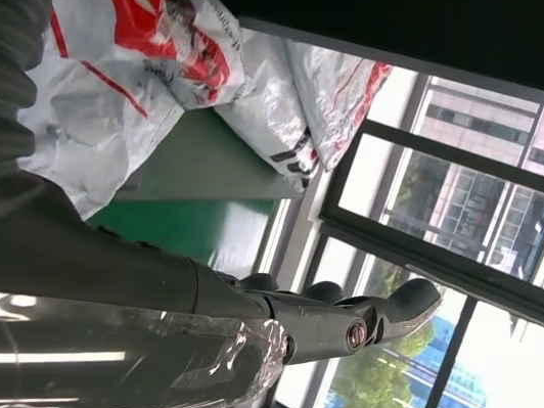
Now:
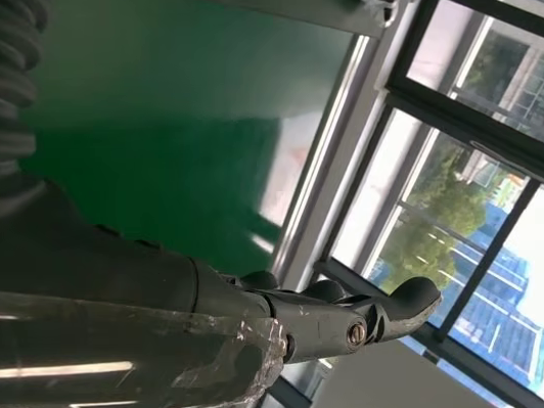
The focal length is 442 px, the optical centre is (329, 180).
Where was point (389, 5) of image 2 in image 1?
[305, 176]
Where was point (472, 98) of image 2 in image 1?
[404, 219]
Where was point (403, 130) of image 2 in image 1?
[343, 252]
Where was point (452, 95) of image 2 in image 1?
[384, 219]
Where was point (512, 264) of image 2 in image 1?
[467, 380]
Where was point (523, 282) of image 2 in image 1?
[480, 401]
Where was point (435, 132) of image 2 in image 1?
[372, 255]
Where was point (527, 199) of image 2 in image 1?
[470, 311]
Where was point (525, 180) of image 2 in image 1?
[465, 291]
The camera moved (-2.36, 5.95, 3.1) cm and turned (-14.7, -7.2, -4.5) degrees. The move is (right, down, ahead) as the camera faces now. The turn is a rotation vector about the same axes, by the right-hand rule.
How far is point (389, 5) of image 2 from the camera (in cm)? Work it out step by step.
In image 1: (305, 176)
Lens distortion: small
Corrected for the turn = (305, 176) rotated by (14.7, 7.2, 4.5) degrees = (366, 60)
Shift in y = 60 - 5 = 55 px
Pixels from centre = 60 - 180 = -120 px
Depth = (focal length × move down - pixels from centre × move ahead) / shift = (442 × 5.95 - (-120) × 3.1) / 55 = (2629.9 - (-372)) / 55 = 3001.9 / 55 = 54.6 cm
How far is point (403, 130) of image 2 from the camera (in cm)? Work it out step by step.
In image 1: (343, 252)
Lens distortion: small
Corrected for the turn = (343, 252) rotated by (14.7, 7.2, 4.5) degrees = (398, 141)
Shift in y = 141 - 130 = 11 px
Pixels from centre = 141 - 180 = -39 px
Depth = (focal length × move down - pixels from centre × move ahead) / shift = (442 × 5.95 - (-39) × 3.1) / 11 = (2629.9 - (-120.9)) / 11 = 2750.8 / 11 = 250.1 cm
